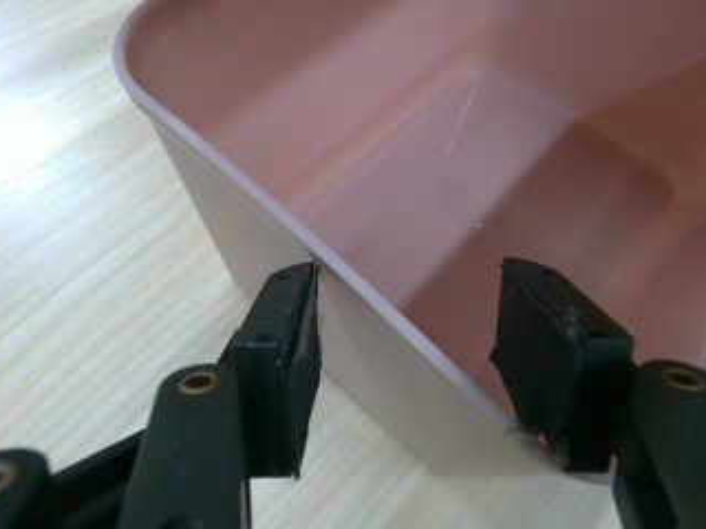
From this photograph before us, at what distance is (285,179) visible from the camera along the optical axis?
23.3 cm

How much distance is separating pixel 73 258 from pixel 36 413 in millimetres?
73

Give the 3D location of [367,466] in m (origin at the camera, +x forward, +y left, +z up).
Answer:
(0.191, -0.006, -0.081)

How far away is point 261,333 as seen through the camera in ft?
0.24

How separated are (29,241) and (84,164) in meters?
0.05

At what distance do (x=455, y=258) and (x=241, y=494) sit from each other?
0.638ft

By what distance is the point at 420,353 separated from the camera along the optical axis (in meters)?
0.09

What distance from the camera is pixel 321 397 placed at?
203mm

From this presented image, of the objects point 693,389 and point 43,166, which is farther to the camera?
point 43,166

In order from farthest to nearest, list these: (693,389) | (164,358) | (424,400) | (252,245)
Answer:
(164,358), (252,245), (424,400), (693,389)

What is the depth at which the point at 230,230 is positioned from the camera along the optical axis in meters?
0.15

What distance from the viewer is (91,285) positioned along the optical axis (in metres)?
0.23

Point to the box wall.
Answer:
(234, 166)

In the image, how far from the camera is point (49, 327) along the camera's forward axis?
0.22 m

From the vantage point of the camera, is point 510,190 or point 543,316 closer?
point 543,316

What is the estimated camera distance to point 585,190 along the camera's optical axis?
25.1cm

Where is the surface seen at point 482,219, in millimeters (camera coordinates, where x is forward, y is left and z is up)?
(243, -67, 23)

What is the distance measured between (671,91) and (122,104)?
0.29 meters
